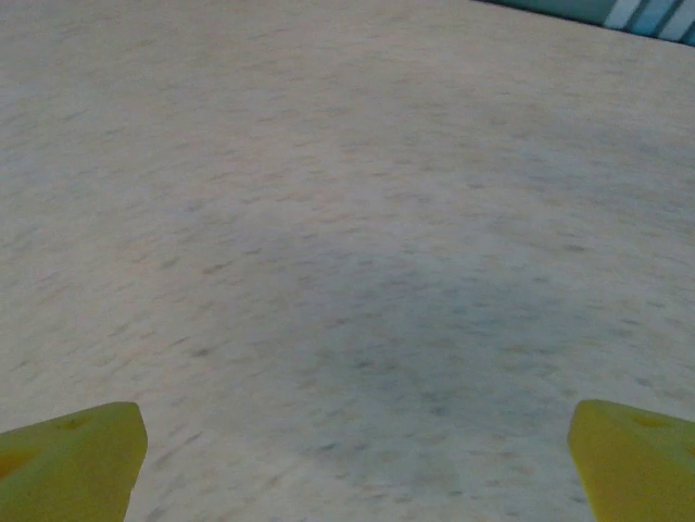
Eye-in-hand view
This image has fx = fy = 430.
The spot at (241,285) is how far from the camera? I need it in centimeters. It's roughly 19.2 cm from the lens.
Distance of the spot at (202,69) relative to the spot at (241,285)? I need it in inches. Looks like 5.8 in.
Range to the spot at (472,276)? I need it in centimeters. It's roughly 19.9 cm from the lens.
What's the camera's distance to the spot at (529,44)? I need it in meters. The camera is 0.282 m from the spot at (529,44).
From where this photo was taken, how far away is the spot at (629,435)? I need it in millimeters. It's 75 mm away.
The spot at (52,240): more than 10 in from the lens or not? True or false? False
